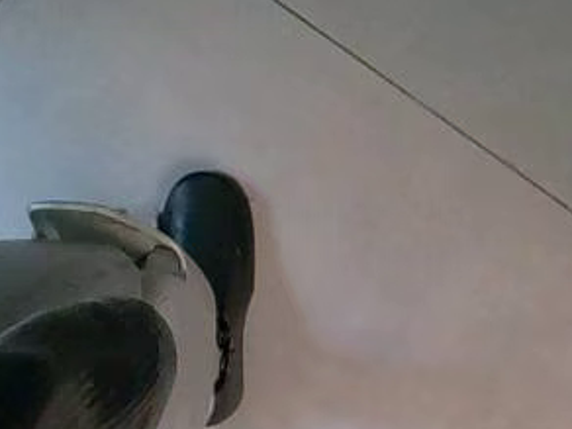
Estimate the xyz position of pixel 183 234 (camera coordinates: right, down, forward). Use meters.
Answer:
(-0.074, 0.015, 0.583)

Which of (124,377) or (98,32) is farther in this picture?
(98,32)

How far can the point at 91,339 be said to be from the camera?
86 mm

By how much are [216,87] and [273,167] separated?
0.072m

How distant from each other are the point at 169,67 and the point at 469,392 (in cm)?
33.8

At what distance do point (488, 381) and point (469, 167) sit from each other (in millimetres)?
170

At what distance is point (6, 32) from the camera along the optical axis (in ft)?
1.990

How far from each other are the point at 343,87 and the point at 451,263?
0.514 feet

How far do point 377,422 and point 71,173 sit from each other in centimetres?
30.3

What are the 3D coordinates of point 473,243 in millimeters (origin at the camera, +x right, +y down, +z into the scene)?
(144, 23, 604)

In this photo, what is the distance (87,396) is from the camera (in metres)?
0.080

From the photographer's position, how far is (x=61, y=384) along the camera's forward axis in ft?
0.245

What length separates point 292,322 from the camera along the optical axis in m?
0.613

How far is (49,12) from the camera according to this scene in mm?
603

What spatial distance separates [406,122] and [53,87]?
262 millimetres

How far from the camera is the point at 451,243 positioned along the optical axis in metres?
0.605

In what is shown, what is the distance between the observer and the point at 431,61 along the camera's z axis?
59.2cm

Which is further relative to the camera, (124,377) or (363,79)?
(363,79)

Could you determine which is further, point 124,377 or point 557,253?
point 557,253

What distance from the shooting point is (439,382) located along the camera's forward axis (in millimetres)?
614

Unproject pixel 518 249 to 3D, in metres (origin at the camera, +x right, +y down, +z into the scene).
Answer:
(0.180, 0.027, 0.604)
